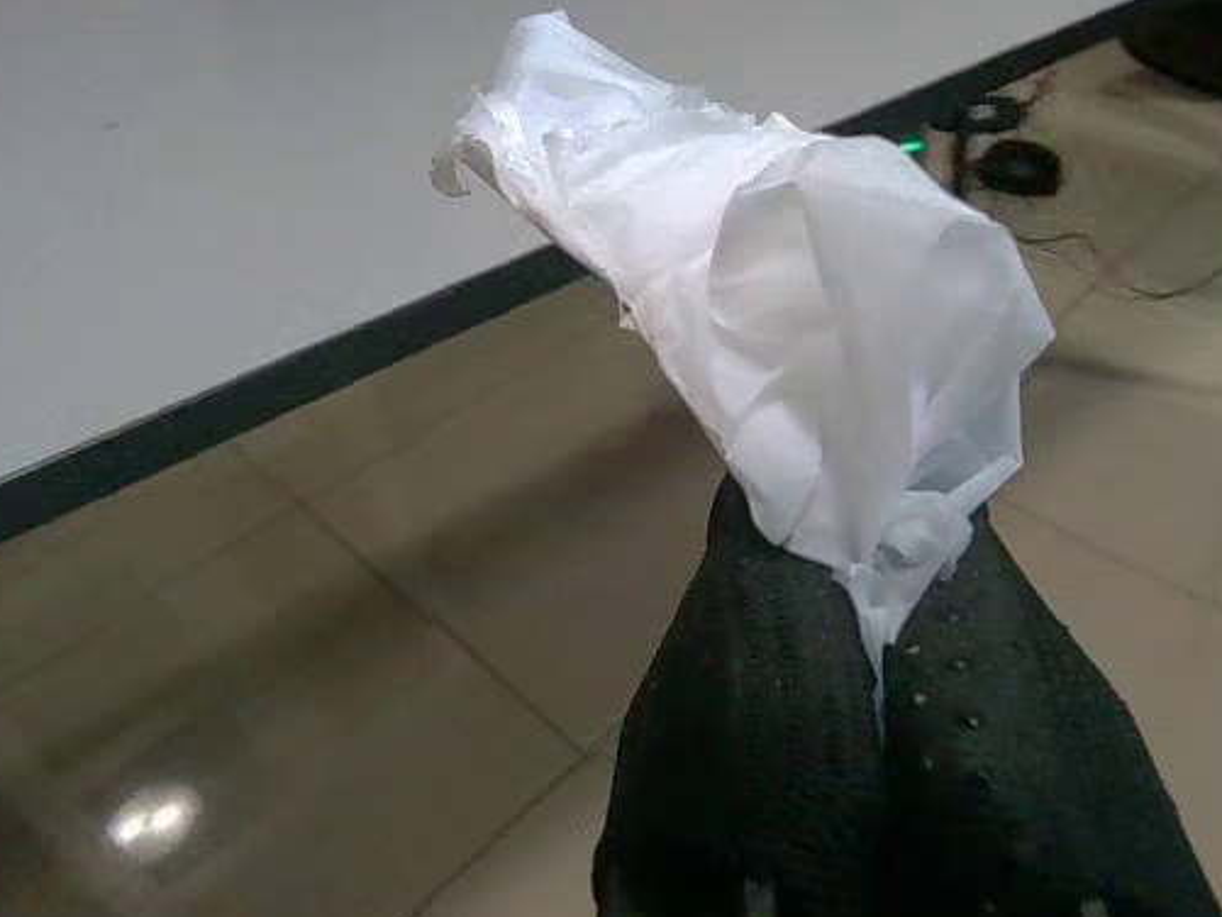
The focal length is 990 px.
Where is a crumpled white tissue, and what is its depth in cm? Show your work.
Position in the image: (767, 284)
Edges: (664, 371), (909, 159)
Span in the image = sqrt((909 - 664)^2 + (371 - 159)^2) = 324 px
True span: about 2.7 cm
Depth = focal length * true span / span in the image = 990 * 2.7 / 324 = 8.2 cm
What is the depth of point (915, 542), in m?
0.07
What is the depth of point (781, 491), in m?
0.07
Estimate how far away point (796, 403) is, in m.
0.07
